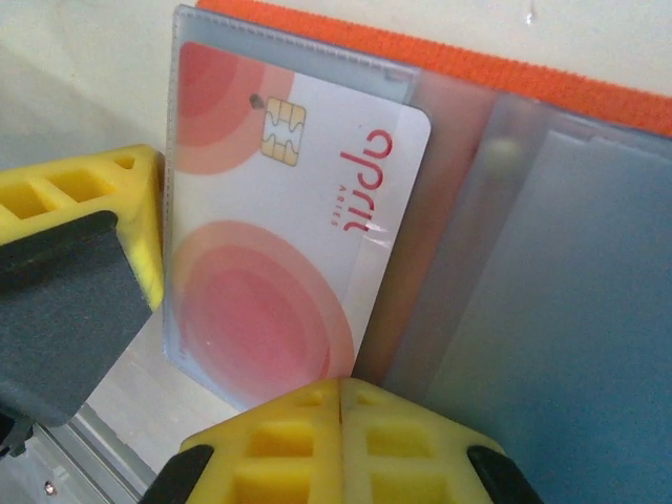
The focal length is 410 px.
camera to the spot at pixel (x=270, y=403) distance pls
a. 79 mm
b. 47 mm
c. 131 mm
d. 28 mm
a.
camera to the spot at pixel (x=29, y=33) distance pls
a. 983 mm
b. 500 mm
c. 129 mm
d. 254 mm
c.
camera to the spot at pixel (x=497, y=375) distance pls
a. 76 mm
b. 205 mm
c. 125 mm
a.
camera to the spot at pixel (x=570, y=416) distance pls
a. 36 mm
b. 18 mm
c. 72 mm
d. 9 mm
c.
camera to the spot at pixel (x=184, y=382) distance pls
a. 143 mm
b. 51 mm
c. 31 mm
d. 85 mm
a.
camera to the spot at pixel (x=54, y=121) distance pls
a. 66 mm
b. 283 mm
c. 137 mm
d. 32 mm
c.
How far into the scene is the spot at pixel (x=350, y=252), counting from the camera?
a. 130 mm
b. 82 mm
b.
